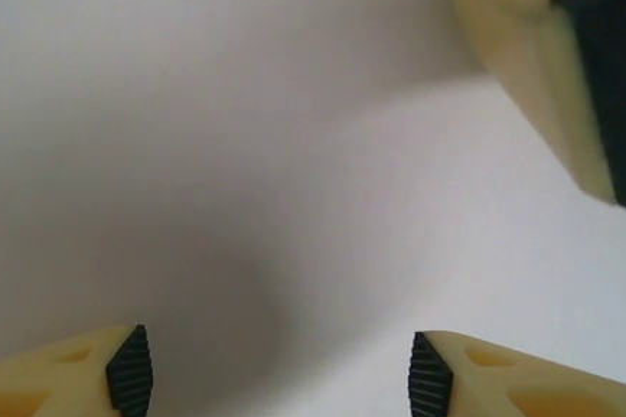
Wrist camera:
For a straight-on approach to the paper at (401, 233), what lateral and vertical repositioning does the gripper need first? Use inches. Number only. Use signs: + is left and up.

(-1.0, +0.1)

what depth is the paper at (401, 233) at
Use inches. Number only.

4.7

